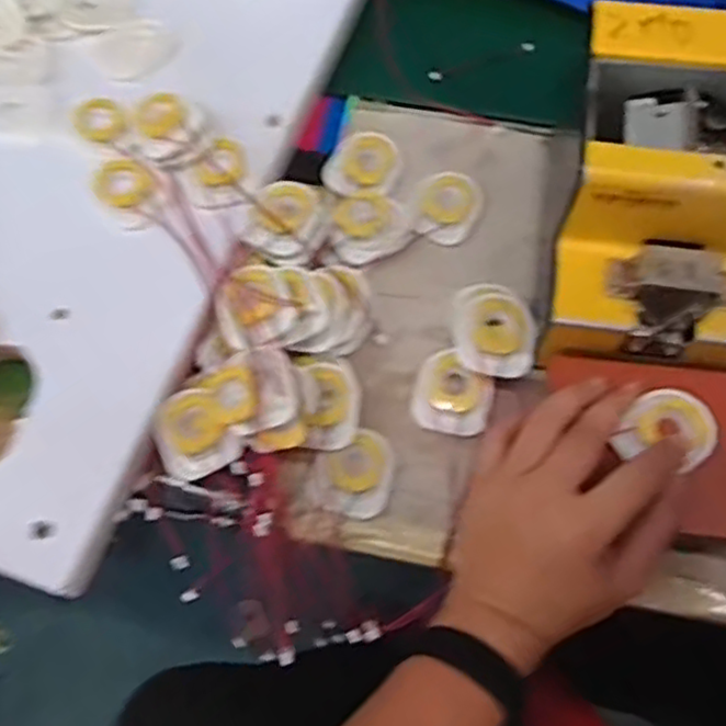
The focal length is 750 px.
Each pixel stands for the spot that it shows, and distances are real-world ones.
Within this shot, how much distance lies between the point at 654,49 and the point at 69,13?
17.08 inches

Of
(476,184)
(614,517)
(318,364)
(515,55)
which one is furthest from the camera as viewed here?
(515,55)

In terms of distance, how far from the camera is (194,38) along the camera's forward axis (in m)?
0.649

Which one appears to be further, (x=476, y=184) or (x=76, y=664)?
(x=76, y=664)

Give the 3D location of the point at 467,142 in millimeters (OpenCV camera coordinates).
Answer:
(81, -170, 581)

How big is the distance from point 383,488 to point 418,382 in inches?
3.02

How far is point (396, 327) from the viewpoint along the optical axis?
1.746 ft

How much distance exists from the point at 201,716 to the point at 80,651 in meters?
0.567

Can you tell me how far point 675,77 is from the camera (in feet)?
1.429

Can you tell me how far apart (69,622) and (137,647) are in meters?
0.112

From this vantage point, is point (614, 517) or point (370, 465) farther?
point (370, 465)

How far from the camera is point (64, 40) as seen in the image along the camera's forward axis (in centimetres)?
58.7

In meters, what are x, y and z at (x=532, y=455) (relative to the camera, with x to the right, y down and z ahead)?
(0.095, 0.052, 0.419)

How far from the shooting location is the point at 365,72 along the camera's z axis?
616 millimetres

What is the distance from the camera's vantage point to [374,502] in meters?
0.475

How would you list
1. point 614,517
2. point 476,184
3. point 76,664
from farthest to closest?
point 76,664, point 476,184, point 614,517

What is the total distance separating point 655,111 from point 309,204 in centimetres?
23.0

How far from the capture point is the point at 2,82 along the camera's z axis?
57.7 cm

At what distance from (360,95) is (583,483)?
36.2cm

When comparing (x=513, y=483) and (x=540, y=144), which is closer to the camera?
(x=513, y=483)

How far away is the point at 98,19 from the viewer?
0.595 m

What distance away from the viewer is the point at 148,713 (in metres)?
0.665

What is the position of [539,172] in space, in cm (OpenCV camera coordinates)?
(13.2, -14.3, 56.5)
